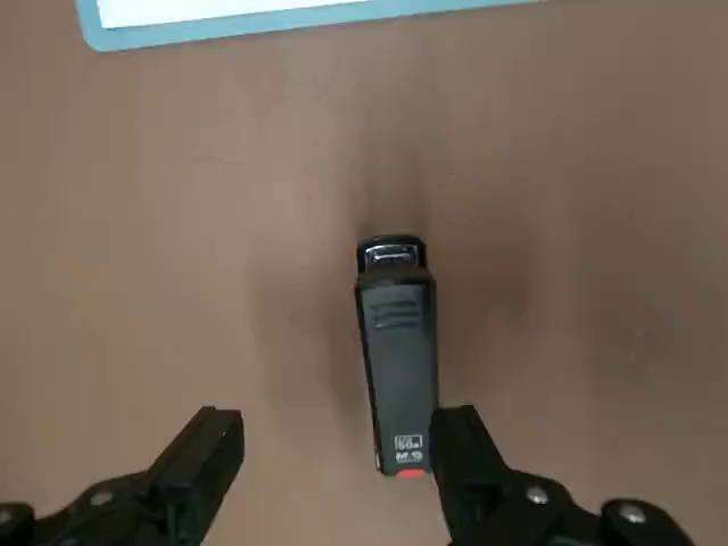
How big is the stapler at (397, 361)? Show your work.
Actual size ≈ 12.3 cm
Edge pixels: (394, 235), (400, 472)
Size in pixels = √((400 − 394)² + (472 − 235)²) = 237 px
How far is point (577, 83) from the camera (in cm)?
23.2
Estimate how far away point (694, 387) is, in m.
0.265
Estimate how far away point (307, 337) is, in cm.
26.4
